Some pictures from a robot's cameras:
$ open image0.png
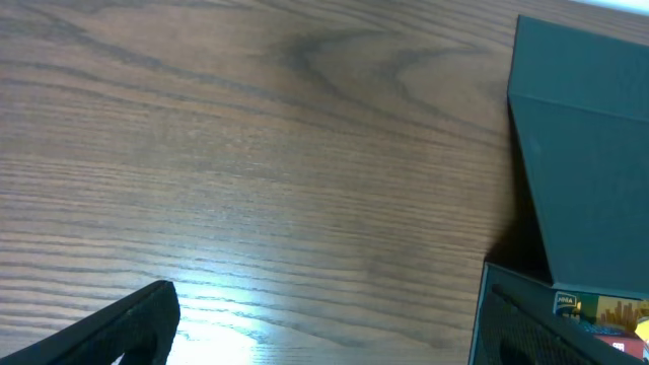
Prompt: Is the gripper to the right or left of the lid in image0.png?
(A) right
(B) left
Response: (B) left

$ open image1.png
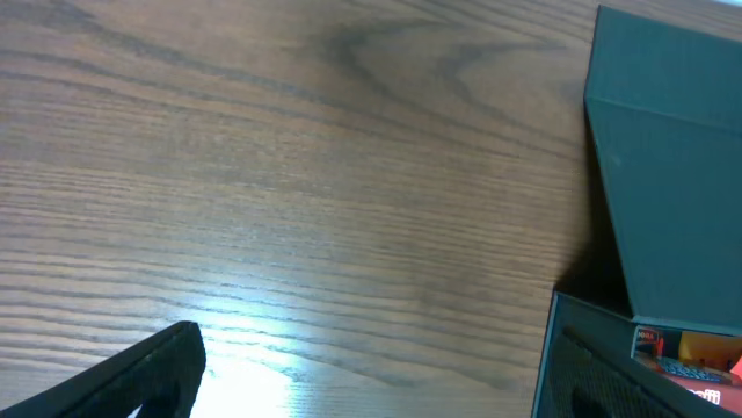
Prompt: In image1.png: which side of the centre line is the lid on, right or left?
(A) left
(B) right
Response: (B) right

